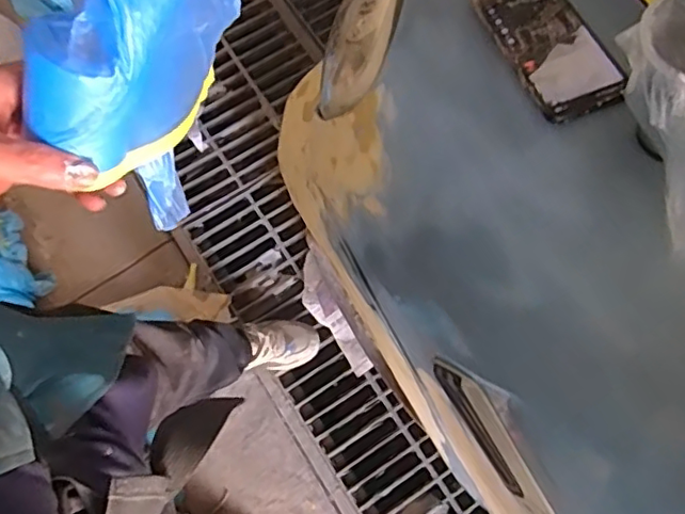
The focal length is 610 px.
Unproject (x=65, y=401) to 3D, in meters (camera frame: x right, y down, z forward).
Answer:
(-0.159, 0.083, 0.352)

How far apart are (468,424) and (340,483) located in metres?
0.76

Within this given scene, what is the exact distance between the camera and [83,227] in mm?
1497

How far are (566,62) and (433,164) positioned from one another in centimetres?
13.9

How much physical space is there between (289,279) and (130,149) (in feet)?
3.37

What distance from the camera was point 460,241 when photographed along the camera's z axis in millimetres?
524

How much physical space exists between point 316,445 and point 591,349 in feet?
3.14

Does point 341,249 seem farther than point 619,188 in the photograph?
Yes

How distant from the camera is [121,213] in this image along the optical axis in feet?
4.88

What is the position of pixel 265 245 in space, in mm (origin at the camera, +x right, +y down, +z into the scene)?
(-187, -27, 1479)

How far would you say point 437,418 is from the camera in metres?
0.77

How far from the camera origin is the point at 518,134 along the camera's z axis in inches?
19.87

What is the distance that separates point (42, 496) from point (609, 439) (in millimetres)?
388

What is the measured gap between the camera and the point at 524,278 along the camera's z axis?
1.623 feet

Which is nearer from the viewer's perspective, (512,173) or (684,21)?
(684,21)

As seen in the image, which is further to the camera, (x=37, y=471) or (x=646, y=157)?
(x=646, y=157)

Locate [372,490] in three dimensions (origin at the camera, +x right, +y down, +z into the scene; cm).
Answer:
(6.5, 49.3, 130.1)

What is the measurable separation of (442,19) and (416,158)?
14.3cm

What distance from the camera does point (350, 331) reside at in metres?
1.39

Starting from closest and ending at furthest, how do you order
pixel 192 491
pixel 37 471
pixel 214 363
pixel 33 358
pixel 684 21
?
pixel 37 471
pixel 33 358
pixel 684 21
pixel 214 363
pixel 192 491

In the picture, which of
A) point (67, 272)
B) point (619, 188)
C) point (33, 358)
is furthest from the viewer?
point (67, 272)

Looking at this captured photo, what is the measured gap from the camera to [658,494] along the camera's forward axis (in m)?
0.45

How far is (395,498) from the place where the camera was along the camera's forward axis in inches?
50.98
